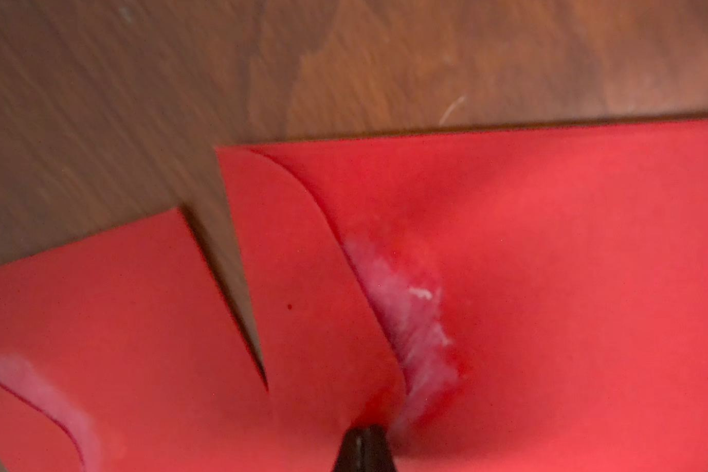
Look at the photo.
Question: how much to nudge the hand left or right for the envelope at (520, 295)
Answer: right by 0.033 m

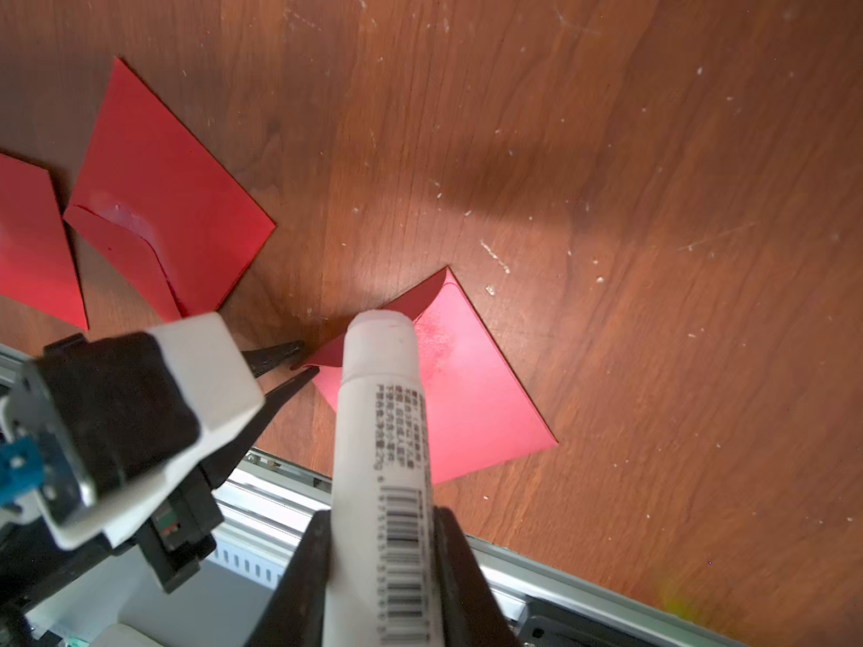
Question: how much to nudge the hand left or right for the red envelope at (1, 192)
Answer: left by 0.248 m

